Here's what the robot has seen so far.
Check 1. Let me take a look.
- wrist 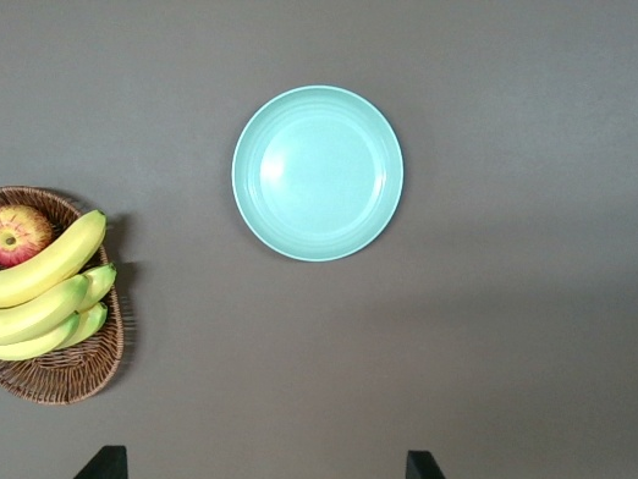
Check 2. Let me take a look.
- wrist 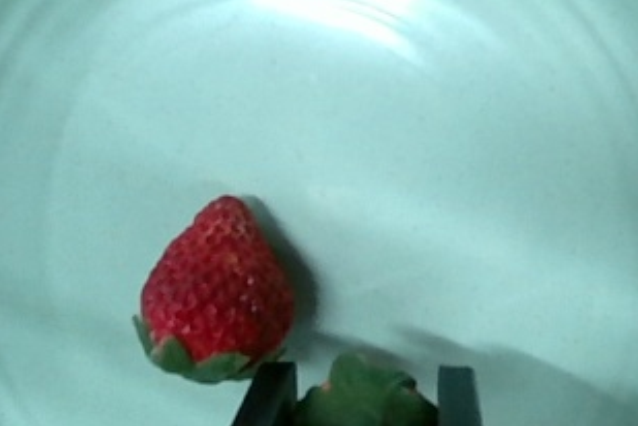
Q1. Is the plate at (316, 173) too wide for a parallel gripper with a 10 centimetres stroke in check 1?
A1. yes

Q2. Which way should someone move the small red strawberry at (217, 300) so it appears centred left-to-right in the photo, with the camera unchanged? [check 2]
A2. right

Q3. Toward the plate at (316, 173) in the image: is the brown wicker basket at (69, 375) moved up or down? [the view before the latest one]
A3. up

